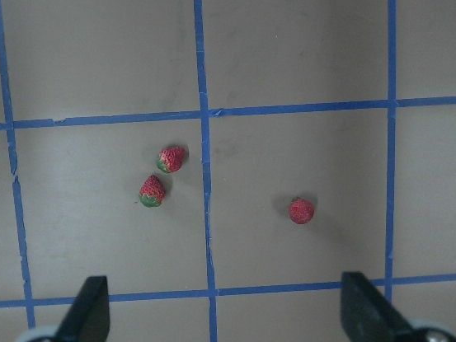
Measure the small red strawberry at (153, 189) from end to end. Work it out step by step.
Actual size ≈ 3.6 cm
Endpoints: (146, 205), (158, 180)
Size in pixels = √((158 − 146)² + (205 − 180)²) = 28 px
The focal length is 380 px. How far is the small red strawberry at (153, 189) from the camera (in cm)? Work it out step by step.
Distance from the camera = focal length × actual size ÷ size in pixels = 380 × 3.6 ÷ 28 = 48.9 cm
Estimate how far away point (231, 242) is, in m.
0.502
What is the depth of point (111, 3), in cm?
46.2
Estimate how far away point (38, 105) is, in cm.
47.5
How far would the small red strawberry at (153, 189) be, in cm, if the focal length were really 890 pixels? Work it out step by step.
Distance from the camera = focal length × actual size ÷ size in pixels = 890 × 3.6 ÷ 28 = 114.4 cm
